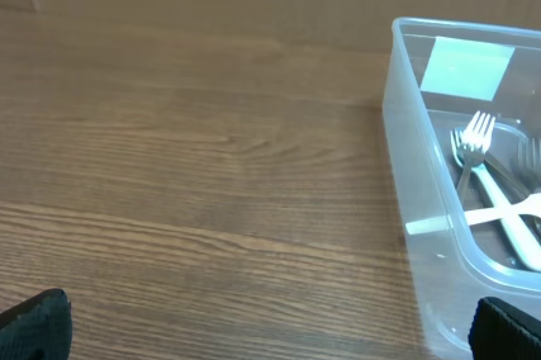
<question>tool tip to the metal fork at (473,142), distance please
Report lengths in centimeters.</question>
<answer>39.0 centimeters.</answer>
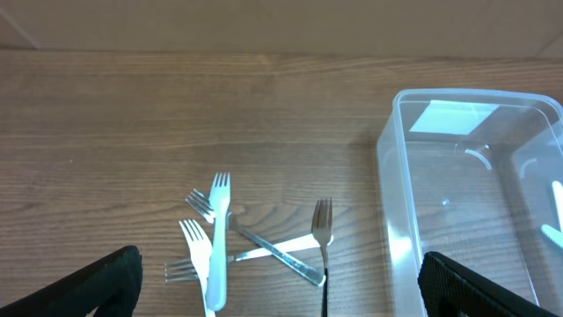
<question>tool tip to the metal fork at (321,227), distance please
Report lengths in centimeters.</question>
<answer>26.5 centimeters.</answer>
